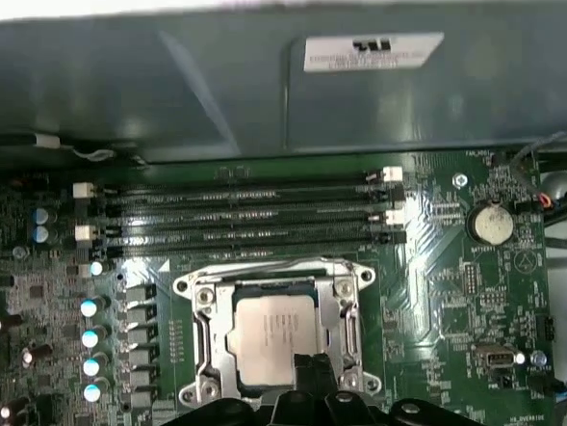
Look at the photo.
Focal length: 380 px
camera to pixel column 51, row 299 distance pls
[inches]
7.7 in.
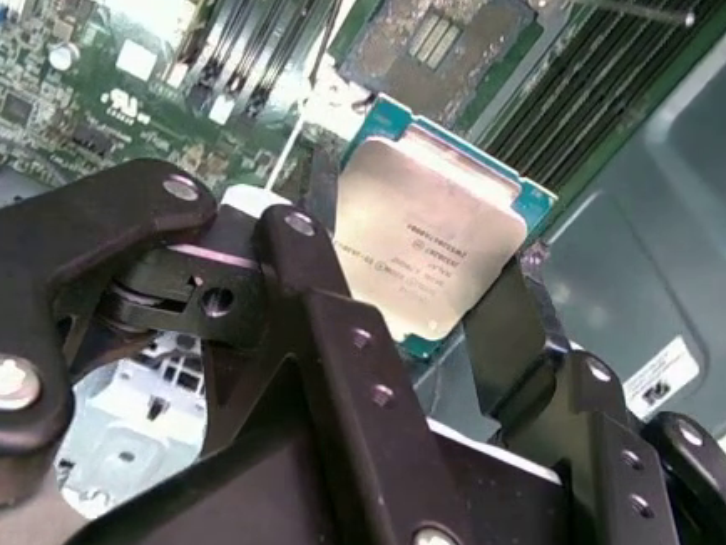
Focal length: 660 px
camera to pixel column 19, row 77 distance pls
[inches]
10.4 in.
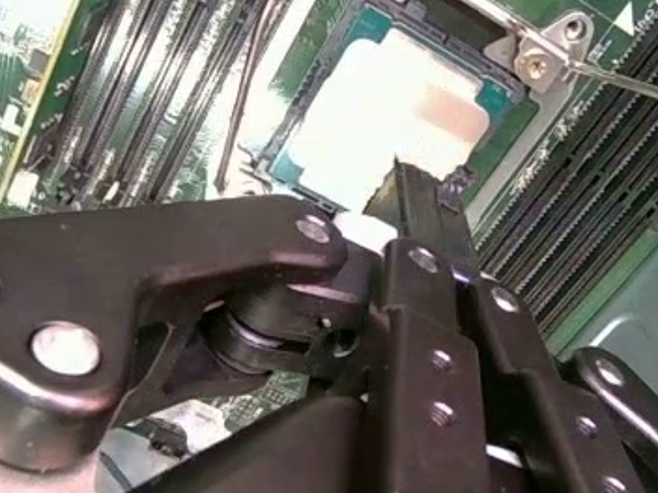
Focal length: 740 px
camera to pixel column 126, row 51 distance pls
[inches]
7.5 in.
